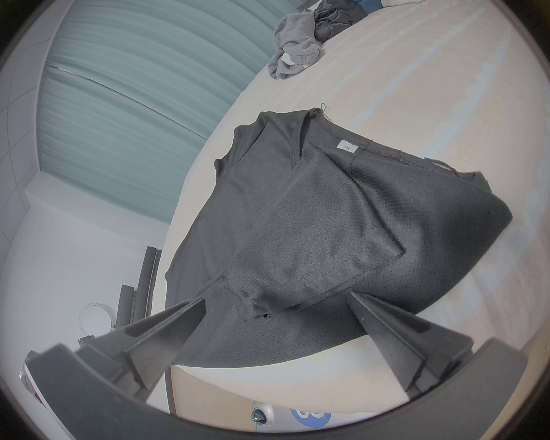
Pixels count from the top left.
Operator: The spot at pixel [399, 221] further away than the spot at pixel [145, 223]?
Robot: Nope.
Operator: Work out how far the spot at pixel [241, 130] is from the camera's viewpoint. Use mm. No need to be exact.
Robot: 344mm.
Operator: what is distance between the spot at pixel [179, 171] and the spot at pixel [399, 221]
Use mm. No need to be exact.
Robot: 2098mm.
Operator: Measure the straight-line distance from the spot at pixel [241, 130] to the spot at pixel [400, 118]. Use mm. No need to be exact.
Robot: 339mm.
